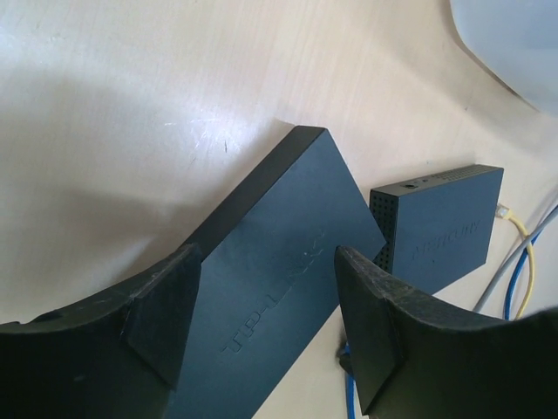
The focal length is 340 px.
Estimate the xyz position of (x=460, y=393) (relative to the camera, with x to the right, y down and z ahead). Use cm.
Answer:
(2.9, 2.9, 5.5)

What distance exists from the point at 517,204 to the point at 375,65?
0.32 metres

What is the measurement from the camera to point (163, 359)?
10.4 cm

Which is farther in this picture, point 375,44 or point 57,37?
point 375,44

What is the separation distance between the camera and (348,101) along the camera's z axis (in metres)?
0.21

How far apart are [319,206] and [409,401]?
0.11 m

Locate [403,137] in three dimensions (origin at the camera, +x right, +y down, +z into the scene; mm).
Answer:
(90, -57, 252)

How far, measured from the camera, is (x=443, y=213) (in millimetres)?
266

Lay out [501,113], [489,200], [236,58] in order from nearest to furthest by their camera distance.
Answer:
[236,58]
[489,200]
[501,113]

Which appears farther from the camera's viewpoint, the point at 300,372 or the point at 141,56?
the point at 300,372

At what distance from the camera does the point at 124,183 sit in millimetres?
146

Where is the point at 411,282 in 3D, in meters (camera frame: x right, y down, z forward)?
(0.102, 0.053, 0.266)

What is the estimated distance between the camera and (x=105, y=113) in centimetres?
13.5

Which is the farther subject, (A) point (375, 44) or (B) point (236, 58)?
(A) point (375, 44)

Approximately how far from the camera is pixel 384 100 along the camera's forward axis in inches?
9.02

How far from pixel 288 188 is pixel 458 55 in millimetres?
207

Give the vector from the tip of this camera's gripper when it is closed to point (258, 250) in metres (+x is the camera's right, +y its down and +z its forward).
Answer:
(-0.005, 0.001, 0.010)

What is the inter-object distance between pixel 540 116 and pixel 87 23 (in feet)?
1.50

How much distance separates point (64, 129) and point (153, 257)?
66mm

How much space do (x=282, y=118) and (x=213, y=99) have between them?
42 mm

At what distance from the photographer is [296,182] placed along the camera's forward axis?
0.16 meters

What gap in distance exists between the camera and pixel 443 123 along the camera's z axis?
0.28 m

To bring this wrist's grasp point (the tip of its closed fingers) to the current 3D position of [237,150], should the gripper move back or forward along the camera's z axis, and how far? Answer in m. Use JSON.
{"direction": "forward", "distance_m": 0.025}

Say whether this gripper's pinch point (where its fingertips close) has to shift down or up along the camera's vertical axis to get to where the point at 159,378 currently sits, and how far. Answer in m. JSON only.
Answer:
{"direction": "down", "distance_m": 0.033}

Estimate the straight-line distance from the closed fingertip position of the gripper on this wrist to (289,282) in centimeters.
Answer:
3.7

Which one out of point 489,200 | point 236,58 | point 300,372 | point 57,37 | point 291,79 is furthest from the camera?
point 489,200

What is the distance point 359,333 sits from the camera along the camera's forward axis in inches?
4.31
